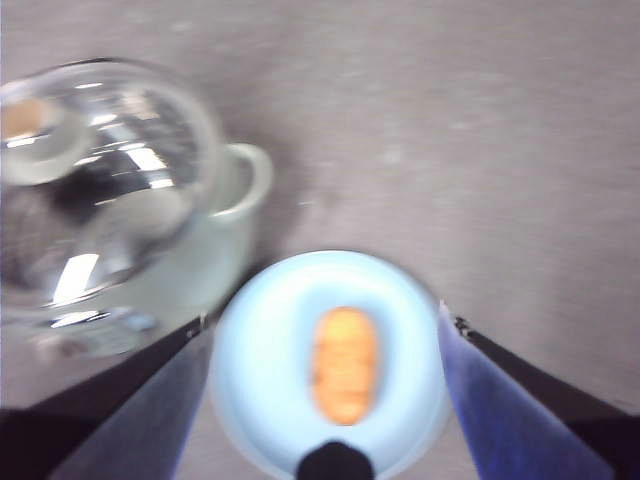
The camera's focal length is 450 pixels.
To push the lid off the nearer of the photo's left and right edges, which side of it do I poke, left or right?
right

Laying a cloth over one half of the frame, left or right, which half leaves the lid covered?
left

